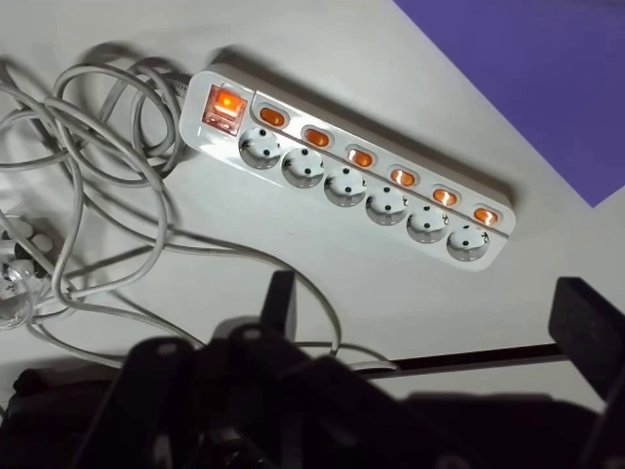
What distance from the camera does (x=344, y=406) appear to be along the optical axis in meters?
0.084

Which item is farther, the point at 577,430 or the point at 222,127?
the point at 222,127

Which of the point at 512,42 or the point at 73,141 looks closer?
the point at 512,42

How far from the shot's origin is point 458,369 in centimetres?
56.8

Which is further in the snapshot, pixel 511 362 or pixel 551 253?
pixel 511 362

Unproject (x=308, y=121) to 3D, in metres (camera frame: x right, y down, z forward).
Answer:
(-0.003, -0.098, 0.416)

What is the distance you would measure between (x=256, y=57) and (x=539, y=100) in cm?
25.0

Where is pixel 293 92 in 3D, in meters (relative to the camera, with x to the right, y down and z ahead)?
(-0.017, -0.129, 0.438)

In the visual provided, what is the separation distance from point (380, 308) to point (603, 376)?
0.418m

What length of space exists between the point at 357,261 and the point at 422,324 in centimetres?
11.3

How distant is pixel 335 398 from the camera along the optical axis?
0.086 metres

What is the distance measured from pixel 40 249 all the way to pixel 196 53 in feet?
0.996

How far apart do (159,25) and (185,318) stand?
33.3cm

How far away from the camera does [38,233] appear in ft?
1.866

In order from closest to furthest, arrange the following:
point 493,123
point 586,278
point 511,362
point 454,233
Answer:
point 493,123
point 454,233
point 586,278
point 511,362

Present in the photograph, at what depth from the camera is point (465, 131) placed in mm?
428

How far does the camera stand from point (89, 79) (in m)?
0.464

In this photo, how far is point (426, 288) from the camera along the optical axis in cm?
52.0

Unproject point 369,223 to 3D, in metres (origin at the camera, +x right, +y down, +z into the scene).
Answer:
(0.054, -0.010, 0.449)

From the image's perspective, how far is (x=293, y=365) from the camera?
3.91 inches

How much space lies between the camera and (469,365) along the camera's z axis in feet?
1.854

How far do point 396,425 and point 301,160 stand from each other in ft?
1.263

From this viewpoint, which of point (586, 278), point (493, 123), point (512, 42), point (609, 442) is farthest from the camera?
point (586, 278)
